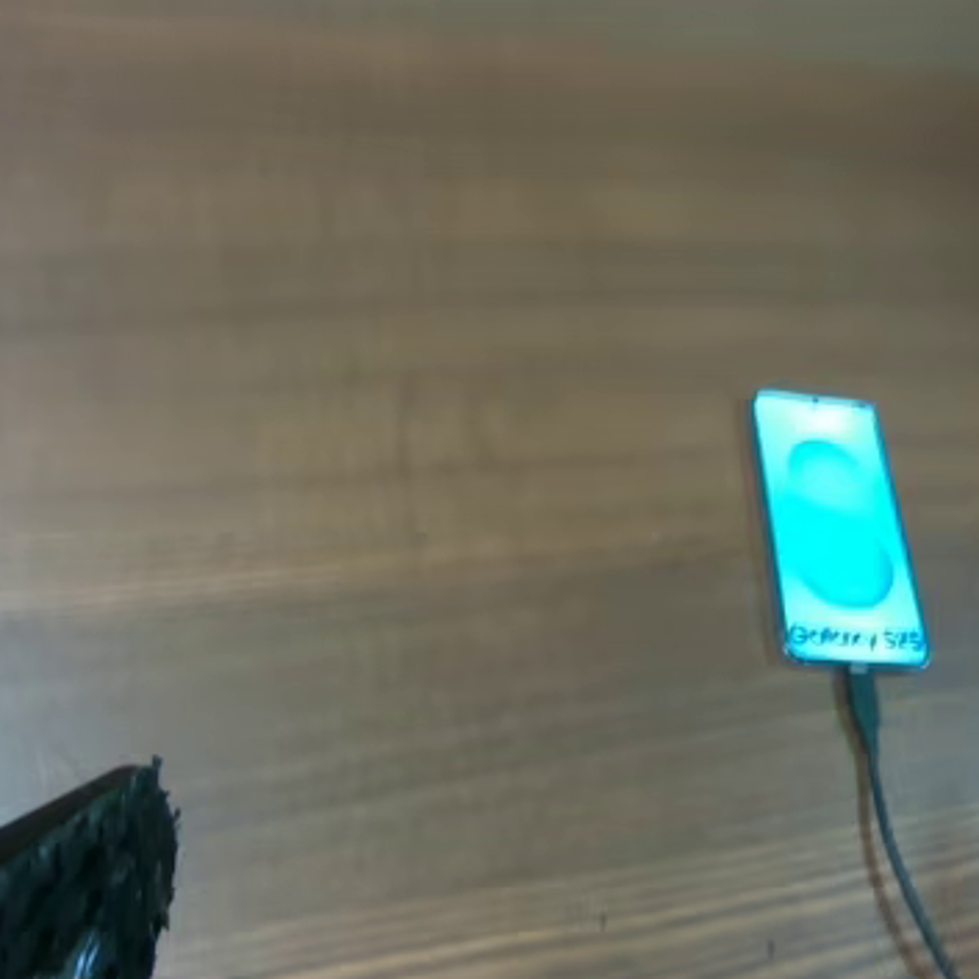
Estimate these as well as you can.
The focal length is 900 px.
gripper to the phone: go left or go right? right
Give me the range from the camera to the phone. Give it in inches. 16.4 inches
